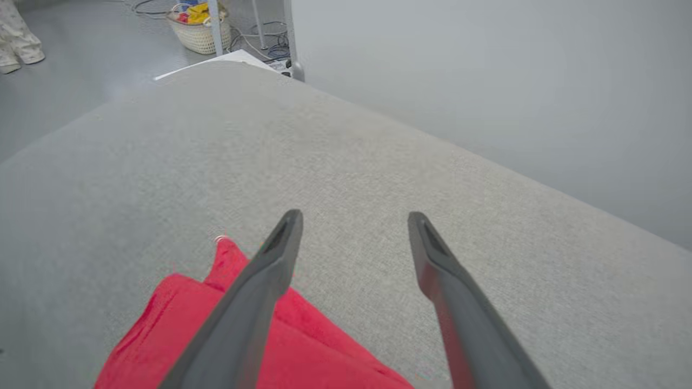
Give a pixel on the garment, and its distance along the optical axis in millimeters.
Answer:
[314,351], 198 millimeters

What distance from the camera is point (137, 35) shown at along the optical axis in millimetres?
1550

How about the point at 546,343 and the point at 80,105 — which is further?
the point at 80,105

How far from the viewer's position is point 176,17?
4.161 ft

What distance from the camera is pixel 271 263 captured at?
8.0cm

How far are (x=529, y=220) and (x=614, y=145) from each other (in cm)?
28.9

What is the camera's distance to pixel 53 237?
0.280 meters

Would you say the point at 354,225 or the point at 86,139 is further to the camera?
the point at 86,139

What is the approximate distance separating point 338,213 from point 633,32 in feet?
1.526

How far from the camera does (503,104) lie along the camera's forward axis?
49.7 centimetres

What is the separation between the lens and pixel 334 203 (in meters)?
0.298

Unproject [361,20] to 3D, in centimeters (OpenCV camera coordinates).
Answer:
(3.6, -37.7, 57.1)

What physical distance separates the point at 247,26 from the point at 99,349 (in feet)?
6.122

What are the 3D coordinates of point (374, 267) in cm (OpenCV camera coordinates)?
(2.8, 7.1, 25.2)

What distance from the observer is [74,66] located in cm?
133.0

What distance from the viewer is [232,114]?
0.403 m

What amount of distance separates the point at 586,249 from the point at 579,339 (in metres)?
0.108

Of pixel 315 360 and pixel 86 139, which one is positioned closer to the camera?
pixel 315 360
